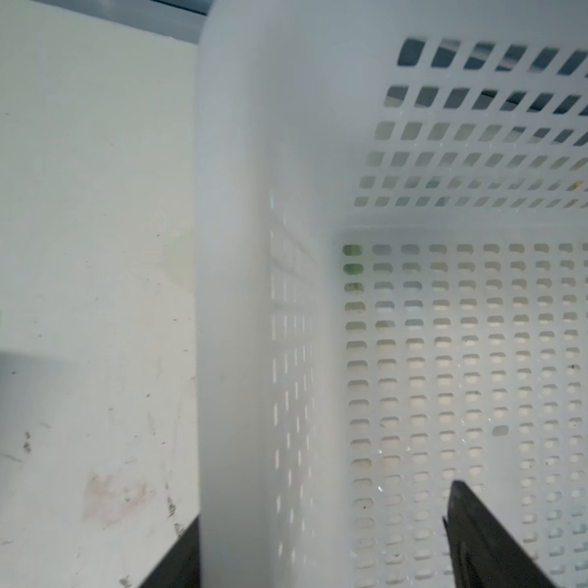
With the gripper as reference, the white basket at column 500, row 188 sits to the right.
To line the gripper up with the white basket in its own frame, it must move 64mm up.
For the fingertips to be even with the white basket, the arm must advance 105mm.
